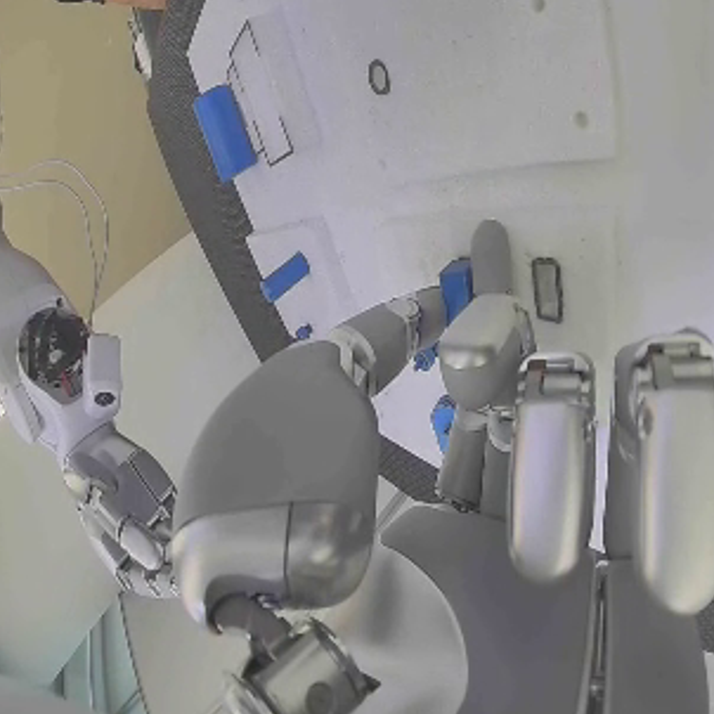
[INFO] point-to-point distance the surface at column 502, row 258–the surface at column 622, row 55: 0.068 meters
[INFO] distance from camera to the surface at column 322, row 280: 0.232 meters
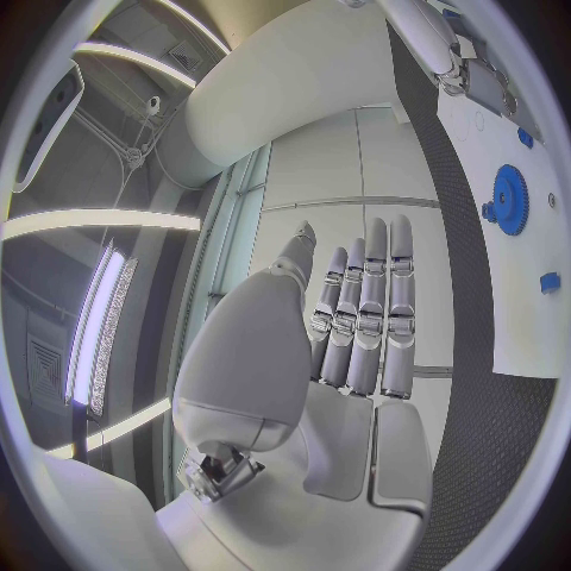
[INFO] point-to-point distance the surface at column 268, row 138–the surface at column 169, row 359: 2.089 meters
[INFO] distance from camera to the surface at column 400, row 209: 0.840 meters
